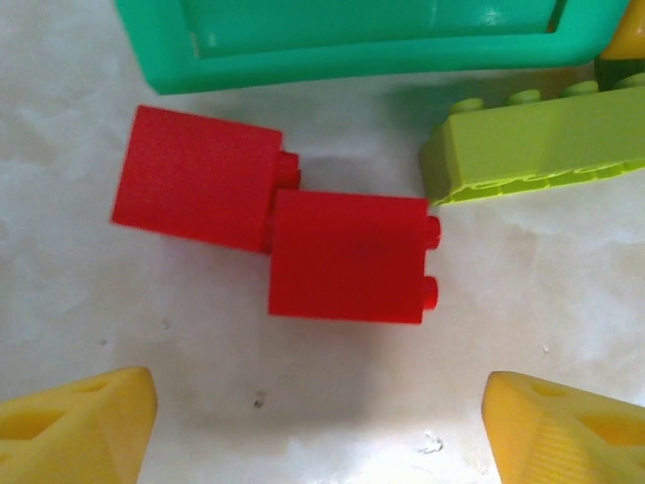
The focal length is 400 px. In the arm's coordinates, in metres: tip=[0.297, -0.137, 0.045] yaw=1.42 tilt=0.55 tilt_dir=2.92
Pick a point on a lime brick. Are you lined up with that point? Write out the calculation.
Lime brick: pixel (539, 146)
Going straight down, the gripper lands at: (314, 362)
Error right in the image ≈ 0.057 m
Error up in the image ≈ 0.060 m
Image right, in the arm's axes = (cos(yaw), sin(yaw)) = (cos(1.42), sin(1.42)) = (0.150, 0.989)
Image up, in the arm's axes = (-sin(yaw), cos(yaw)) = (-0.989, 0.150)
Move = error right · image right + error up · image up = 0.057 · (0.150, 0.989) + 0.060 · (-0.989, 0.150) = (-0.051, 0.065) m
New position = tip + move = (0.297, -0.137) + (-0.051, 0.065) = (0.246, -0.072) m
Length of the move = √((-0.051)² + 0.065²) = 0.083 m
Lined up (within 0.02 m)? 0.083 ≥ 0.02, so no
